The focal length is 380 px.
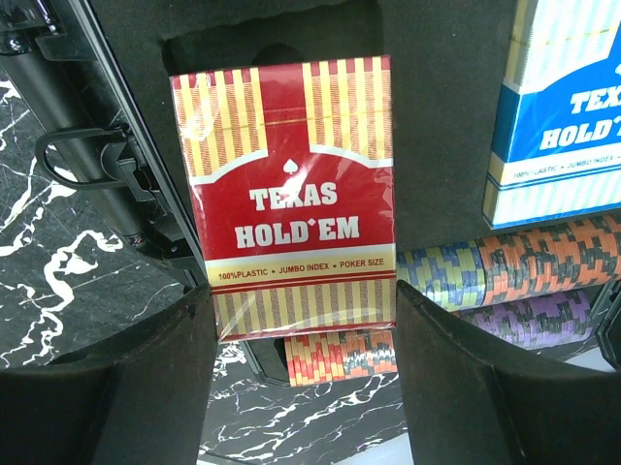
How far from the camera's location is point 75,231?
21.7 centimetres

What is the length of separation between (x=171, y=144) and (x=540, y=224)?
15.9 cm

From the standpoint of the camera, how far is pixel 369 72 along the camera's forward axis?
0.109m

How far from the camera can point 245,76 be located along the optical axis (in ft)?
0.354

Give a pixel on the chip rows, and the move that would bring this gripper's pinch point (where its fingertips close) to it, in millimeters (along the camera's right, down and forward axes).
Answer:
(524, 262), offset (96, -8, 19)

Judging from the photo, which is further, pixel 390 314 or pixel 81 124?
pixel 81 124

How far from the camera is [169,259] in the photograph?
17.3cm

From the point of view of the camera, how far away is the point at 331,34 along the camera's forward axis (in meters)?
0.121

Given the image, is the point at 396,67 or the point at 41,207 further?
the point at 41,207

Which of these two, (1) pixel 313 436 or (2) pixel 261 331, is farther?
(1) pixel 313 436

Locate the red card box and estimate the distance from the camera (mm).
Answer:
(286, 194), 119 mm

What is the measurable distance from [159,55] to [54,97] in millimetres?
65

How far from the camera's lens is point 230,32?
4.63 inches

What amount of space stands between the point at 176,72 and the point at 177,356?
0.087 meters

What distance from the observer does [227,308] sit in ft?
0.431

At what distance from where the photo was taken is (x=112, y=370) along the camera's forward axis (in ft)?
0.207

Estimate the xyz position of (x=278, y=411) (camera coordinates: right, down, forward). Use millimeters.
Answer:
(-32, 177, 384)

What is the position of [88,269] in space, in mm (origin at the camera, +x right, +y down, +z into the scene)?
(-140, 21, 238)

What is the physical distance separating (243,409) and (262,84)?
13.70 inches

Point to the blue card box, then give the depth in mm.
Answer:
(563,126), 129 mm
